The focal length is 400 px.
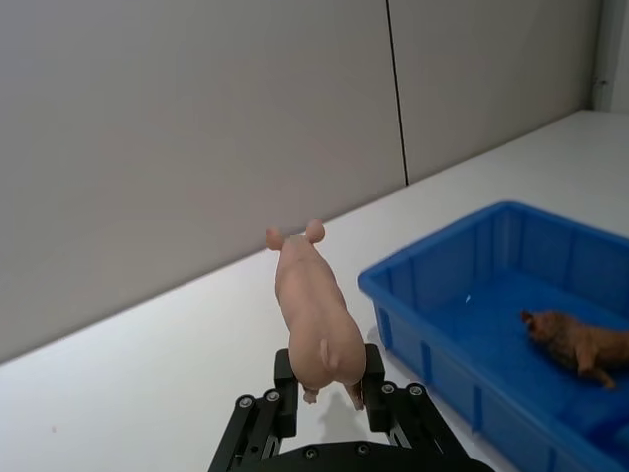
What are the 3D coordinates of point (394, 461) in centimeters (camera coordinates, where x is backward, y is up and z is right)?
(-12.0, -6.9, 2.4)

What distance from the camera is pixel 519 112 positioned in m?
0.685

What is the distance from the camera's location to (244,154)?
48.0 cm

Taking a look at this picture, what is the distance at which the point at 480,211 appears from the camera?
35.9cm

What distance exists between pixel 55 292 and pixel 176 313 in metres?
0.133

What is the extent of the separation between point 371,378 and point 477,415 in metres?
0.122

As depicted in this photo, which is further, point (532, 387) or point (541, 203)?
point (541, 203)

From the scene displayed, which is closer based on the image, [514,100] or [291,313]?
[291,313]

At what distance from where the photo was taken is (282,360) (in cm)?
17.3

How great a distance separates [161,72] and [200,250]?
209 millimetres

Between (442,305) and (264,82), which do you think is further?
(264,82)

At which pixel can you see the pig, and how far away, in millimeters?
(315, 311), 174 millimeters

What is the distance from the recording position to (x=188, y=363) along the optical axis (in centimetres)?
36.7

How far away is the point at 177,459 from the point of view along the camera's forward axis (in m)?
0.285

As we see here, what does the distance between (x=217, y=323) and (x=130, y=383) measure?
0.095m

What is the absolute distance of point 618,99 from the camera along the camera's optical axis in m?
0.690

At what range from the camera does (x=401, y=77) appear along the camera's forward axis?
0.549 metres

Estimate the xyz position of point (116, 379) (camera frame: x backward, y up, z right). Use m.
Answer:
(-0.364, -0.132, -0.183)
